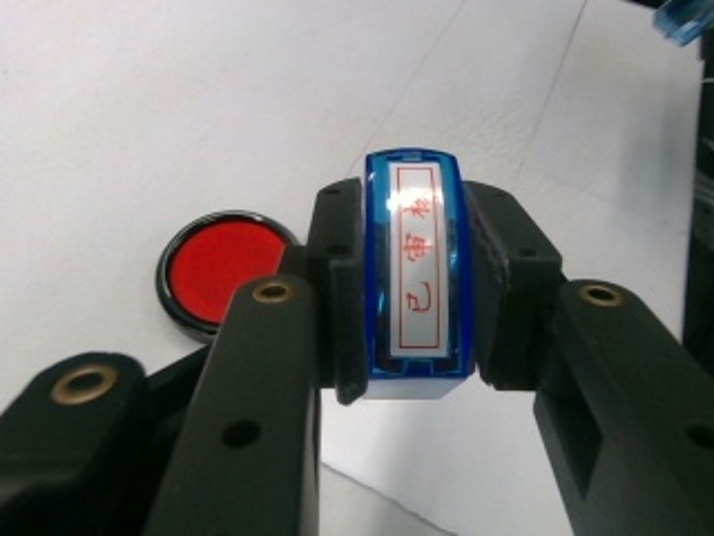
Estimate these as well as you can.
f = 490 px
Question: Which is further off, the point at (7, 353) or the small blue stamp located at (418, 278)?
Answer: the point at (7, 353)

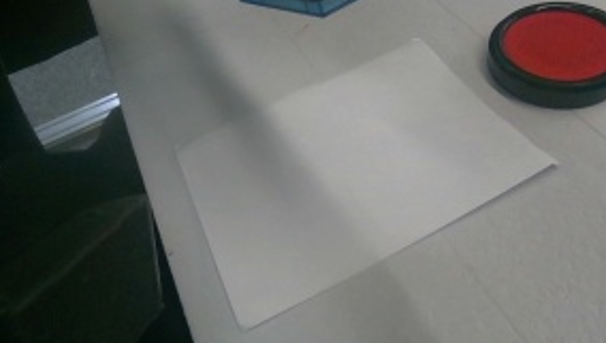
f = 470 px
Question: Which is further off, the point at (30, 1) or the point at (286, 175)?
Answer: the point at (30, 1)

